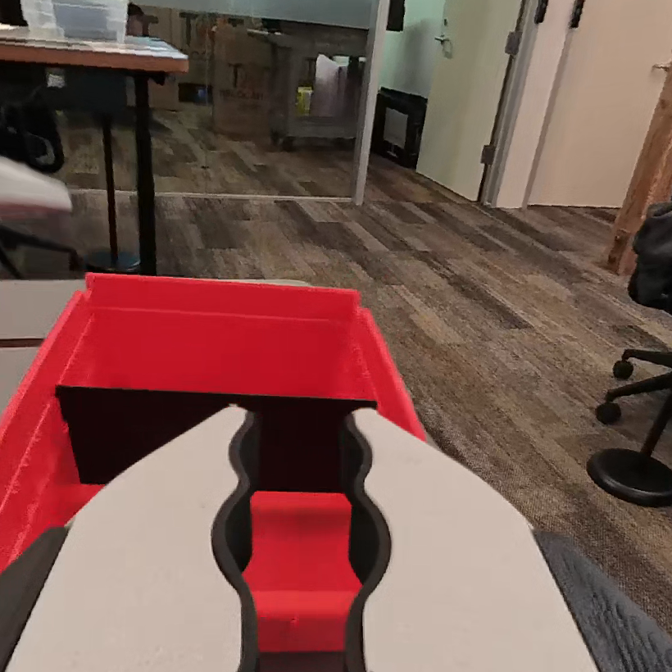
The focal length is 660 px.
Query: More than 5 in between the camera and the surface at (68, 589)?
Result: nope
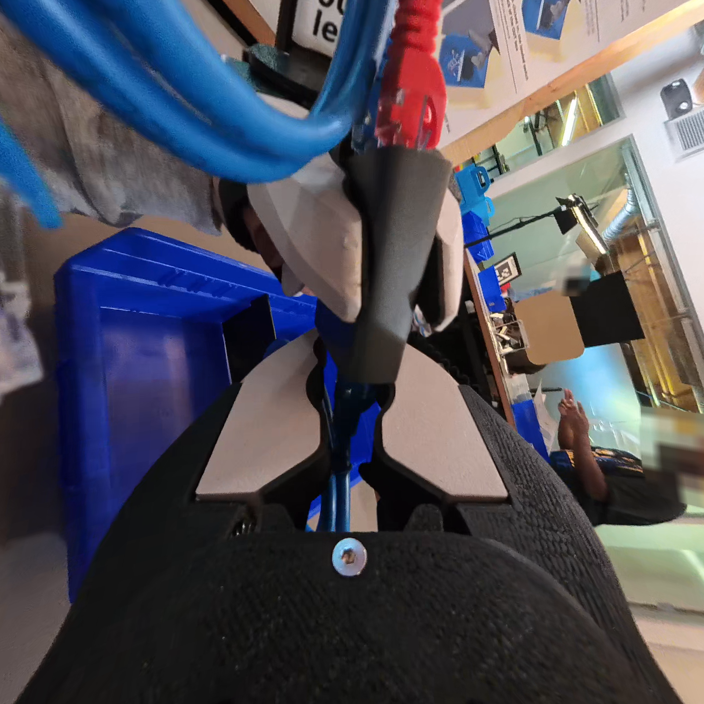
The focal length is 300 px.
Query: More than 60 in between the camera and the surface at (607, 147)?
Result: yep
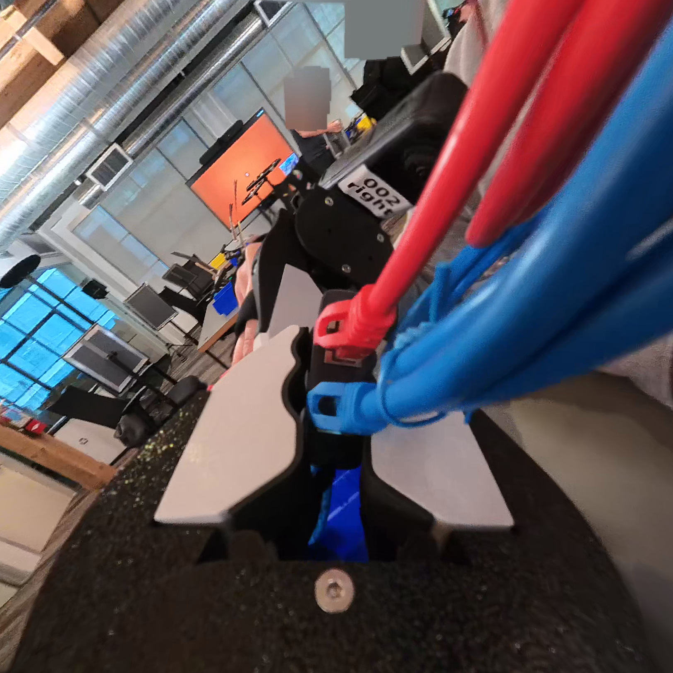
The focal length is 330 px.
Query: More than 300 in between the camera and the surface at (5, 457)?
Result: nope
